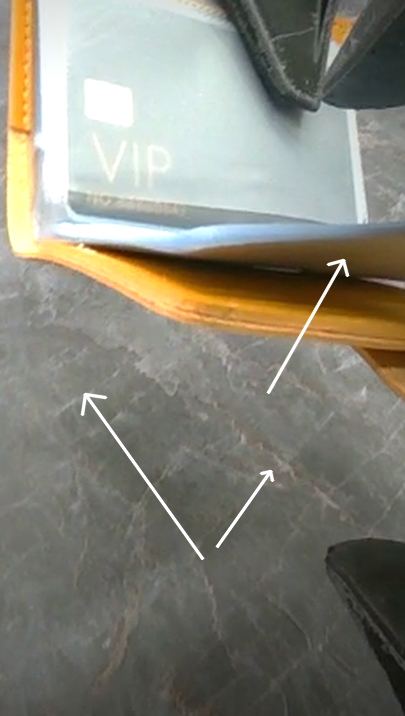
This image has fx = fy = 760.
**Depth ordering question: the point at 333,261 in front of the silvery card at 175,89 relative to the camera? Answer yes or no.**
Yes.

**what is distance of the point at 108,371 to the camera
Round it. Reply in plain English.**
Judging by eye, the point at 108,371 is 11 inches from the camera.

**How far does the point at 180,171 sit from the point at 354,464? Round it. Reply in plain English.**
The real-world distance between the point at 354,464 and the point at 180,171 is approximately 4 inches.

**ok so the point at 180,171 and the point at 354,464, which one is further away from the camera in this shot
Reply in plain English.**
Seen from the camera, of the point at 180,171 and the point at 354,464 the further one is the point at 354,464.

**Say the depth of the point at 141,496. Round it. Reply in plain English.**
In this image, the depth of the point at 141,496 is roughly 9 inches.

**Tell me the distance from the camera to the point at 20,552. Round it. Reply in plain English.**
Seen from the camera, the point at 20,552 lies at a depth of 9 inches.

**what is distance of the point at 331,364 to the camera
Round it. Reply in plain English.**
Measured from the camera, the point at 331,364 is 10 inches away.

